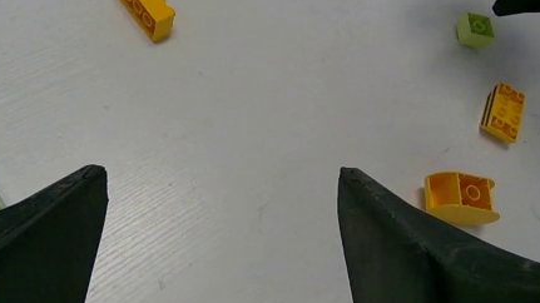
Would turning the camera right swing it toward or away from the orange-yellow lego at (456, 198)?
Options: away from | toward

toward

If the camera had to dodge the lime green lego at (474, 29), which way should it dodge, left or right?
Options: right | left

left

